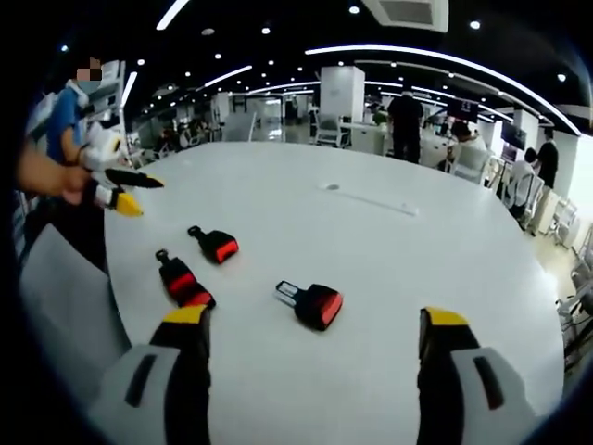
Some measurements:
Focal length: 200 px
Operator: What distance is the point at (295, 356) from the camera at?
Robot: The depth is 187 mm.
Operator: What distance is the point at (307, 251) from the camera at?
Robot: The depth is 343 mm.
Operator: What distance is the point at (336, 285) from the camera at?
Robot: The depth is 280 mm.
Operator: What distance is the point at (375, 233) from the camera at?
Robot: The depth is 392 mm.
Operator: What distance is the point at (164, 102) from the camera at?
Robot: The depth is 4082 mm.
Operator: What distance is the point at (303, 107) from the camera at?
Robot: The depth is 5261 mm.
